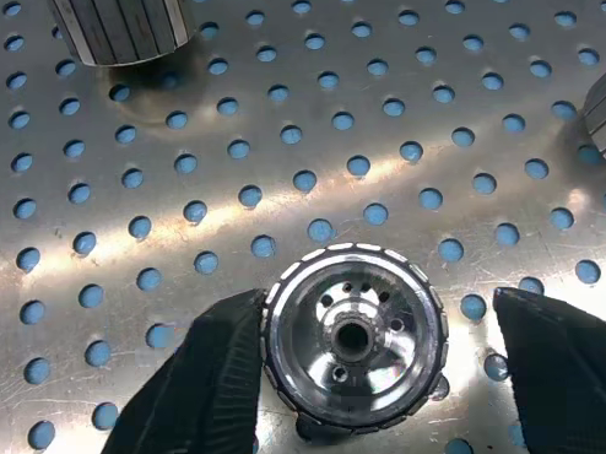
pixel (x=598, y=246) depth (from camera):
129 millimeters
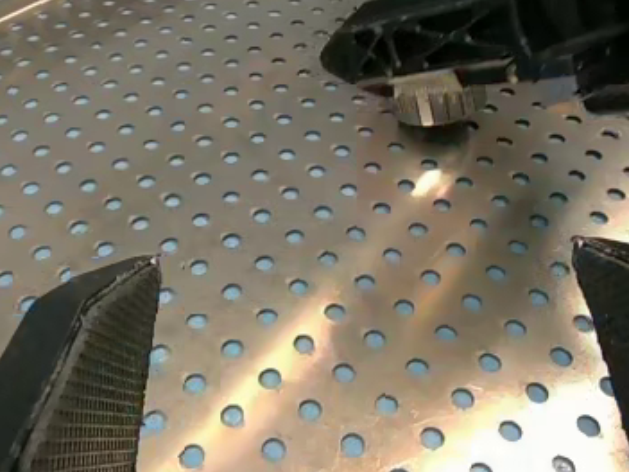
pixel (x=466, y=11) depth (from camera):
195 millimeters
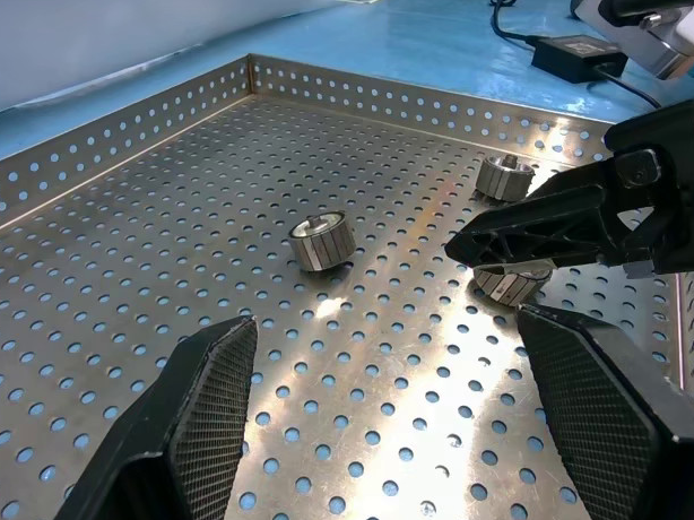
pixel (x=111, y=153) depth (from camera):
359 millimeters
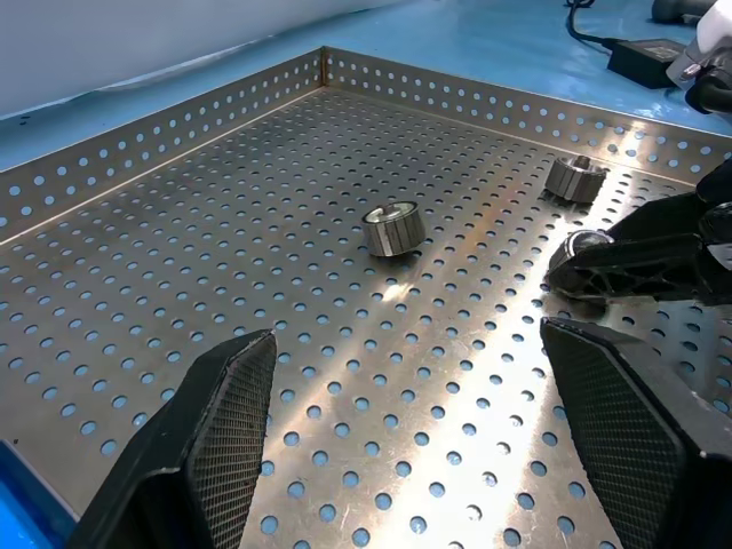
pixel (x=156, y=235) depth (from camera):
296 millimeters
